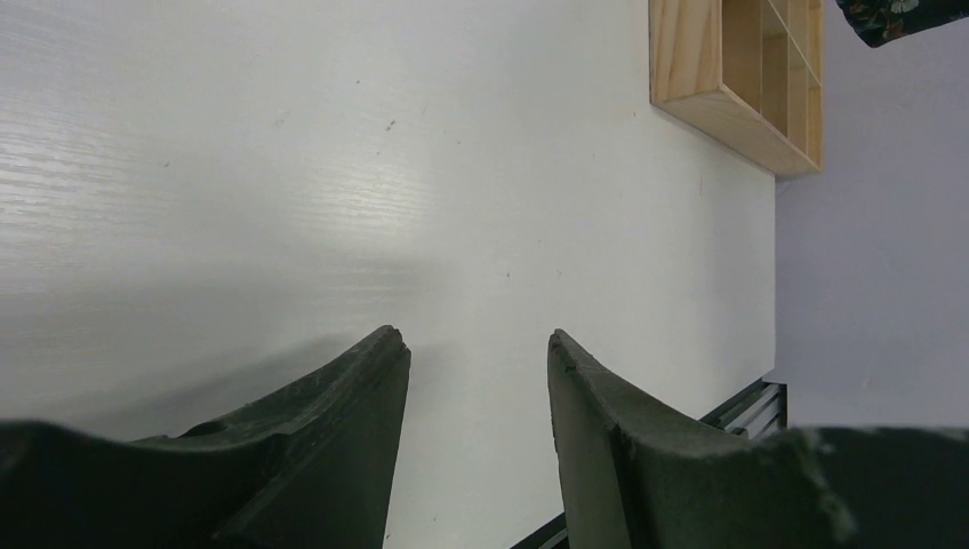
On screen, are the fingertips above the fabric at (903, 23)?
No

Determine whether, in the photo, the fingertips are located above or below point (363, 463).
Above

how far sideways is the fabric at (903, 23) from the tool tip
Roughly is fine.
Right 11 in

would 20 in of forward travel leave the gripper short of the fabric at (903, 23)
No

